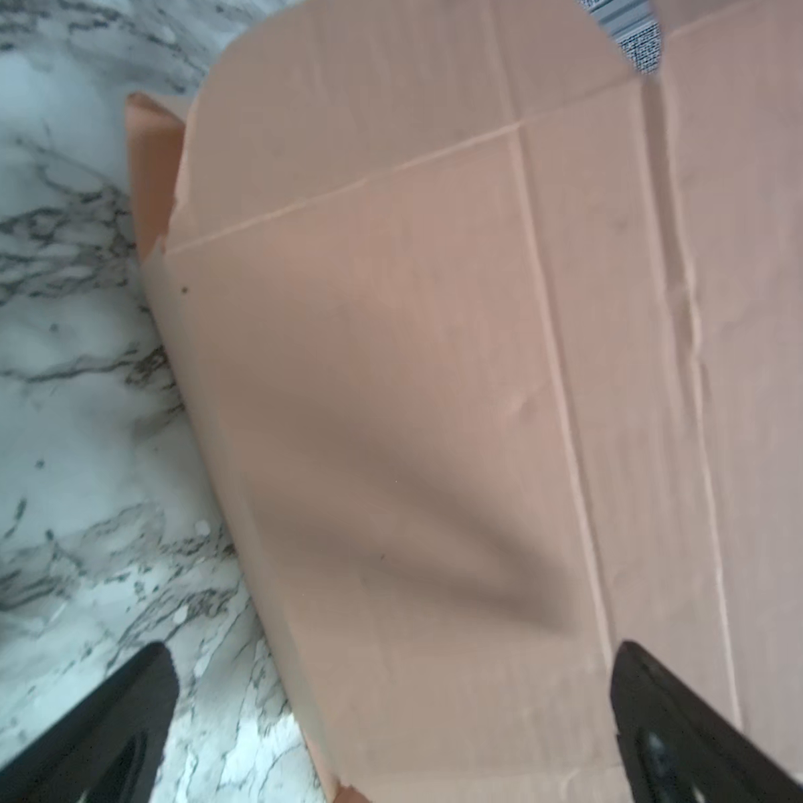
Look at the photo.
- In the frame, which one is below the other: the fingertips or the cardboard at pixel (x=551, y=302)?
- the fingertips
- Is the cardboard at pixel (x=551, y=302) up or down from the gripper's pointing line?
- up
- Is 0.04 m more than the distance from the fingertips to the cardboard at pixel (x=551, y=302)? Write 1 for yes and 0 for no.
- 0
